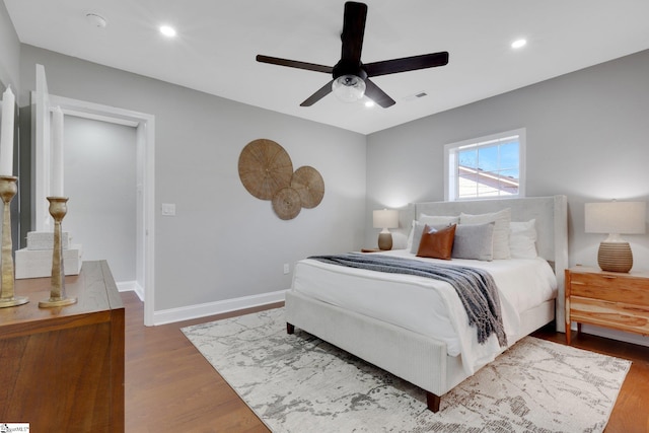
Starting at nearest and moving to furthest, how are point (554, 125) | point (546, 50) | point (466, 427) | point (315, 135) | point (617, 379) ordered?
point (466, 427)
point (617, 379)
point (546, 50)
point (554, 125)
point (315, 135)

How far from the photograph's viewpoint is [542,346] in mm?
2680

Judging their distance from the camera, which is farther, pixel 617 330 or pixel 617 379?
pixel 617 330

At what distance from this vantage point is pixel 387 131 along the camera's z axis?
193 inches

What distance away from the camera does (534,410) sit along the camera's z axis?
5.86 ft

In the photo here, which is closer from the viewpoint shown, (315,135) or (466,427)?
(466,427)

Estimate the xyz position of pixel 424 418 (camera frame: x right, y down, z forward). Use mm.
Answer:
(554, 1119, 1718)

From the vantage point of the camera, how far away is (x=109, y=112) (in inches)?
117

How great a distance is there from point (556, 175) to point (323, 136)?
9.65ft

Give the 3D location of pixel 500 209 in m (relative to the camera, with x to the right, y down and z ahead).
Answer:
(1.97, -0.08, 3.47)

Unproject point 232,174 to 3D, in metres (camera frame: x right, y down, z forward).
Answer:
(-1.12, -0.51, 3.77)

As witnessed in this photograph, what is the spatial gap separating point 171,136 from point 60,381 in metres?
3.12

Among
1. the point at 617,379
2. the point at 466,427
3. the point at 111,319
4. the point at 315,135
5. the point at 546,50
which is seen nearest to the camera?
the point at 111,319

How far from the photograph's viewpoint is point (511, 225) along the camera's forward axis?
3.27 m

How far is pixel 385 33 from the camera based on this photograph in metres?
2.40

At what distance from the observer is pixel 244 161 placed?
152 inches

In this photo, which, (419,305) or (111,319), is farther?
(419,305)

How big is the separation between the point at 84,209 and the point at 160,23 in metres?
3.27

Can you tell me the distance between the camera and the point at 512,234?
10.5ft

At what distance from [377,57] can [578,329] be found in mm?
3173

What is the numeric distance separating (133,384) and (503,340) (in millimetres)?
2487

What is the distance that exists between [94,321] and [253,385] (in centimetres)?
160

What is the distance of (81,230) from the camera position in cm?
433
